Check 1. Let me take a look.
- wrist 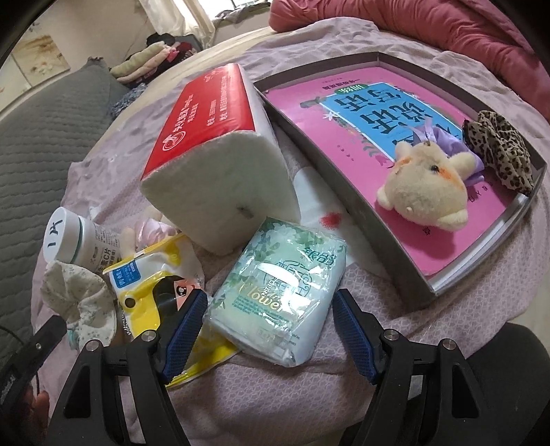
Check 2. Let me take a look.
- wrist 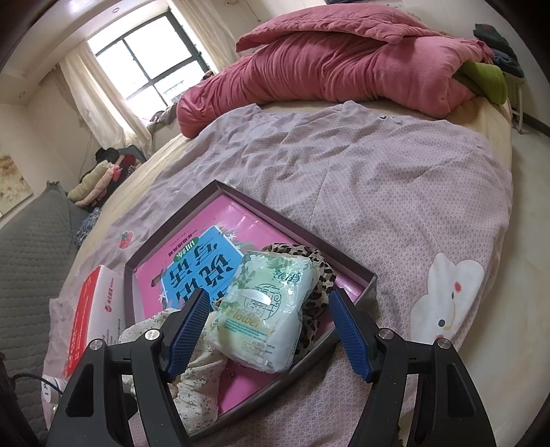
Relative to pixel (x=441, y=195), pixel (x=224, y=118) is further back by 46.8 cm.
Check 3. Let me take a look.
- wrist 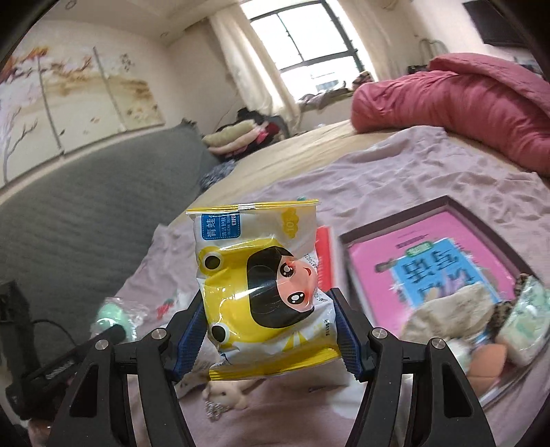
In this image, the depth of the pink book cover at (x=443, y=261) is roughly 22.1 cm.
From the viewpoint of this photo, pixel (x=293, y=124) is 244.9 cm away.
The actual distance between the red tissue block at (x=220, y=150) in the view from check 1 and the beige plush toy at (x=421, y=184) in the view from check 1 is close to 10.7 cm.
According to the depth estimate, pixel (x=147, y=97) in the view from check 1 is 74.3 cm from the camera.
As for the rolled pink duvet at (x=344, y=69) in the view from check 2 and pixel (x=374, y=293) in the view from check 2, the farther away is the rolled pink duvet at (x=344, y=69) in the view from check 2.
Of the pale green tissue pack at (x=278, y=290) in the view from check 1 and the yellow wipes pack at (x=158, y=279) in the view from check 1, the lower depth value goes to the pale green tissue pack.
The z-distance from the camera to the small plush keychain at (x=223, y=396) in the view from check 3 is 18.8 cm.
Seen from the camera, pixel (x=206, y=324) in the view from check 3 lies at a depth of 9.9 cm.
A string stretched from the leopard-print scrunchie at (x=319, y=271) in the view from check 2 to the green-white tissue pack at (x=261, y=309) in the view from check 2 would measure 4.8 cm.
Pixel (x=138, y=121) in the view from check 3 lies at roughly 128.0 cm from the camera.
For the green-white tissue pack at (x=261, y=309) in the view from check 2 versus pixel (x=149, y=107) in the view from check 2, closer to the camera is the green-white tissue pack at (x=261, y=309) in the view from check 2.
